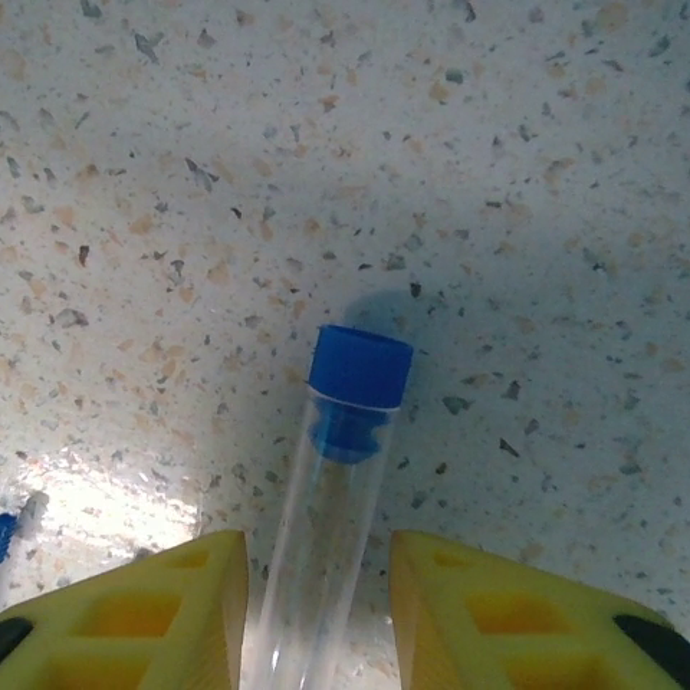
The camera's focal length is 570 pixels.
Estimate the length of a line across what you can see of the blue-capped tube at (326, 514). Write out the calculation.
Real span ~ 1.6 cm
Edges: (285, 505), (369, 524)
Apparent span = sqrt((369 - 285)**2 + (524 - 505)**2) = 86 px
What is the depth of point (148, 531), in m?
0.106
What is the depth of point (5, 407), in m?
0.106
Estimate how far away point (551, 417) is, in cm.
9.6
